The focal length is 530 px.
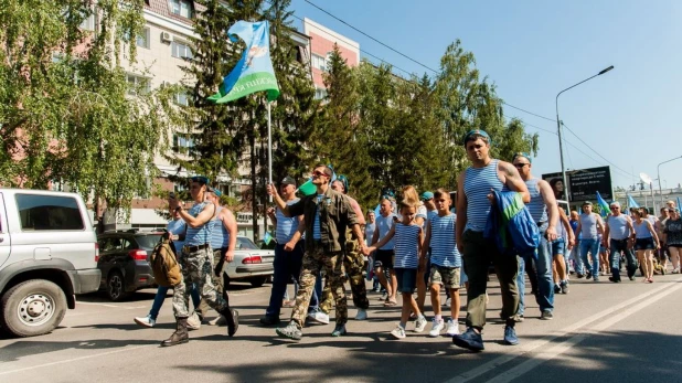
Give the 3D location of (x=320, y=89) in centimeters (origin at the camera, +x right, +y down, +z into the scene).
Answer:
(-167, -830, 4366)

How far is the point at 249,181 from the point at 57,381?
23.4m

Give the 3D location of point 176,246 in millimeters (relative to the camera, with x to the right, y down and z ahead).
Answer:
(-2325, 778, 7527)

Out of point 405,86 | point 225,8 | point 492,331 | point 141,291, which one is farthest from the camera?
point 405,86

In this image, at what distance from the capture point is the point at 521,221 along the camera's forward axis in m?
4.65

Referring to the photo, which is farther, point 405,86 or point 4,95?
point 405,86

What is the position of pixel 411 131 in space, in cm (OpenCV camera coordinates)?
(463, -394, 3531)

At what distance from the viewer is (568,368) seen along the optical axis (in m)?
4.35

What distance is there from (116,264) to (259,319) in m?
5.39

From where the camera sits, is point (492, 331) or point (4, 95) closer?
point (492, 331)

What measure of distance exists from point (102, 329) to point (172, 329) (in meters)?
1.13

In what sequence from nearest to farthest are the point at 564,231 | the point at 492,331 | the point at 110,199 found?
1. the point at 492,331
2. the point at 564,231
3. the point at 110,199

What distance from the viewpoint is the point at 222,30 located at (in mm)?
25297

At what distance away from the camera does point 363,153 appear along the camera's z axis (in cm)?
3303

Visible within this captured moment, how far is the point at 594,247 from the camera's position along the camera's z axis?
12.0 m

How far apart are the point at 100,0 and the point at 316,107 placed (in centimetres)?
1217

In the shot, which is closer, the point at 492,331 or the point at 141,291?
the point at 492,331

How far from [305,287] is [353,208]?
105cm

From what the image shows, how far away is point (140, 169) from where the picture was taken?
1705 cm

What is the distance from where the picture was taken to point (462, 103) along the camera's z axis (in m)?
43.1

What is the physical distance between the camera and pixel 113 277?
11.6 meters

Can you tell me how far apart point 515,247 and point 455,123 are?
39.3m

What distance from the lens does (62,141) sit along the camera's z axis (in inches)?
619
